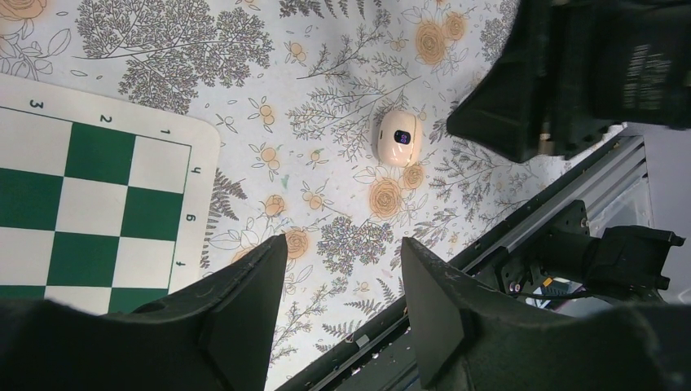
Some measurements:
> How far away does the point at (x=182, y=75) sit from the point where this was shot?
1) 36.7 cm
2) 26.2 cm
2)
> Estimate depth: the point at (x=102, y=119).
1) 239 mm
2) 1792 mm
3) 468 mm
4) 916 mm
1)
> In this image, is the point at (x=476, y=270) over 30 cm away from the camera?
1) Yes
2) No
1)
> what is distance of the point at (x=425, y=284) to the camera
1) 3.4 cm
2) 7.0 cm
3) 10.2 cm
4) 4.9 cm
3)
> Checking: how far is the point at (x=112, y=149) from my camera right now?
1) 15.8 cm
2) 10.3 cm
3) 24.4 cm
3)
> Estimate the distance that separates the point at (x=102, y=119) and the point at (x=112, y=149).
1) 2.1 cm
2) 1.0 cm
1)
